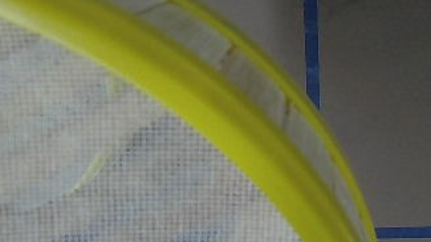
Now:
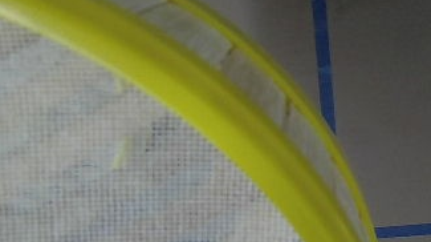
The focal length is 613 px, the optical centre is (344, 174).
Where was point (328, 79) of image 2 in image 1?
[316, 79]
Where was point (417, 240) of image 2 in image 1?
out of view
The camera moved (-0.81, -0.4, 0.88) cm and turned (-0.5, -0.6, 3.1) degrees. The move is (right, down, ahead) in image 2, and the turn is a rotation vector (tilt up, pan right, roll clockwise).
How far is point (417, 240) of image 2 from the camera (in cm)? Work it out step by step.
Match in image 1: out of view, so can't triangulate
Estimated depth ≈ 50.3 cm
